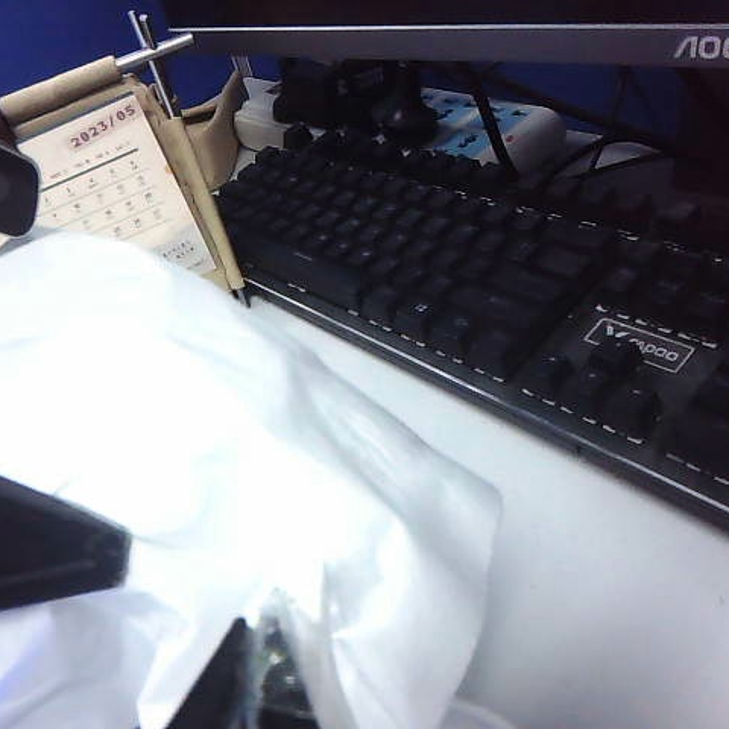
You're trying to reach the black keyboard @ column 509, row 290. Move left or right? Right.
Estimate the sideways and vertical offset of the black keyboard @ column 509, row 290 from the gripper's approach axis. Right: 0.086 meters and down: 0.048 meters.
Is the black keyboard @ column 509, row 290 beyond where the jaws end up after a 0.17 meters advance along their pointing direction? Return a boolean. True
